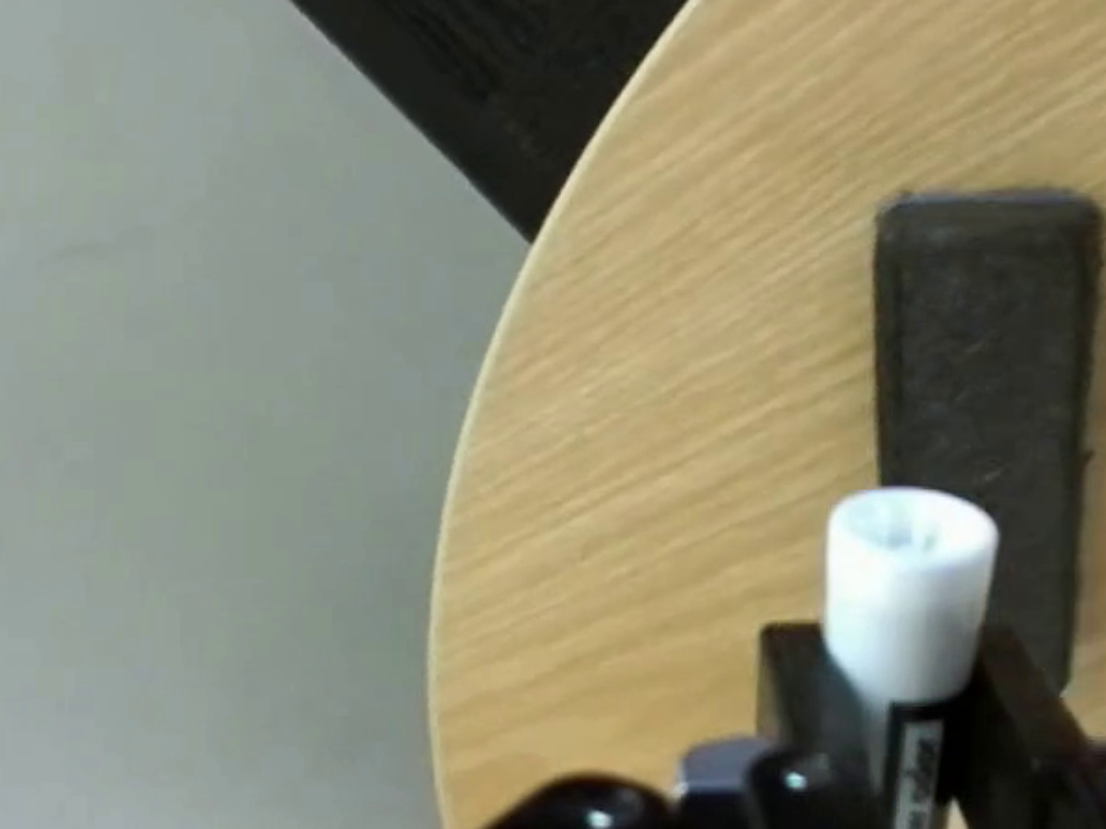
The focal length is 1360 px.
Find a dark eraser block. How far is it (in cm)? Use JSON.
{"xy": [988, 255], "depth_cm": 30.1}
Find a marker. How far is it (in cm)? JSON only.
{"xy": [913, 538], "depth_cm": 15.9}
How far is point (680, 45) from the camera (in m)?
0.322
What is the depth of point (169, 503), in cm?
64.5
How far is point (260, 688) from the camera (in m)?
0.614
